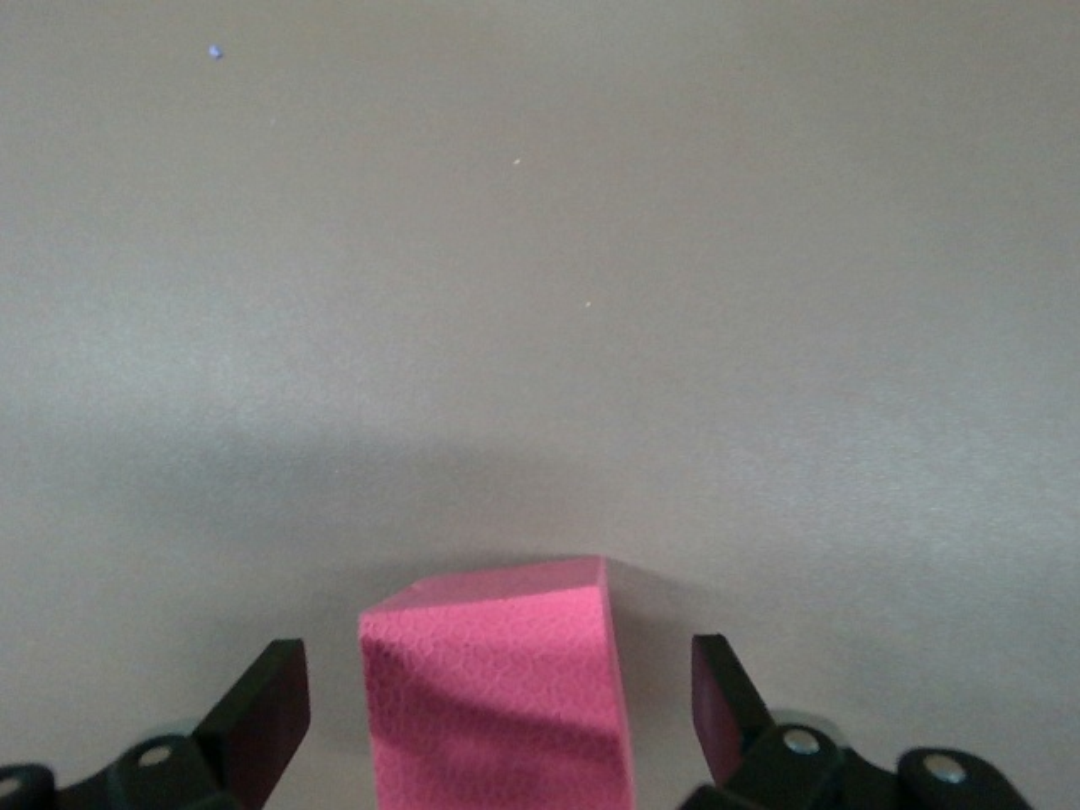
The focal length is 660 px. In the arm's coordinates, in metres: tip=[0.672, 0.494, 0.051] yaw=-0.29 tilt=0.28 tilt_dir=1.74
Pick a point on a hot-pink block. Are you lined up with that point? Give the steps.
Hot-pink block: at (498, 711)
Spot straight below the gripper: (500, 645)
Gap right in the image ≈ 0.000 m
Gap up in the image ≈ -0.015 m
Image right, in the arm's axes = (cos(yaw), sin(yaw)) = (cos(-0.29), sin(-0.29)) = (0.958, -0.286)
Image up, in the arm's axes = (-sin(yaw), cos(yaw)) = (0.286, 0.958)
Move = gap right × image right + gap up × image up = 0.000 × (0.958, -0.286) + (-0.015) × (0.286, 0.958) = (-0.004, -0.014) m
New position = tip + move = (0.672, 0.494) + (-0.004, -0.014) = (0.668, 0.480) m
Distance to move = √((-0.004)² + (-0.014)²) = 0.015 m
Lined up (within 0.02 m)? 0.015 < 0.02, so yes
